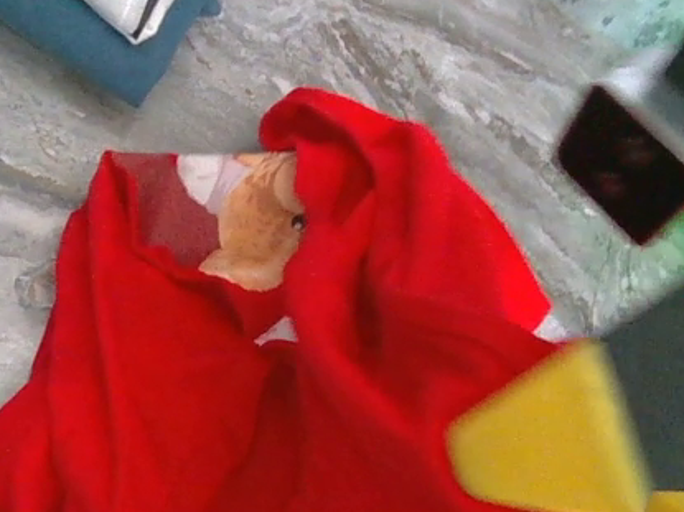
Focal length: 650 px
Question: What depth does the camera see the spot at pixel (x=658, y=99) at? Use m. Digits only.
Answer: 0.171

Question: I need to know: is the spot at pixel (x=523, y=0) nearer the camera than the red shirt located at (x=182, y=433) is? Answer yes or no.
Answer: No

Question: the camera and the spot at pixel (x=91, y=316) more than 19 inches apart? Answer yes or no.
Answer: No

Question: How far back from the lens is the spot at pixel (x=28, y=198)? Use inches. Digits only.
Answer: 12.3

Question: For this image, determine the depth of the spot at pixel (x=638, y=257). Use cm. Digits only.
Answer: 60.7

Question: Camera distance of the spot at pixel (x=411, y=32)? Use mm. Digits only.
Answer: 535

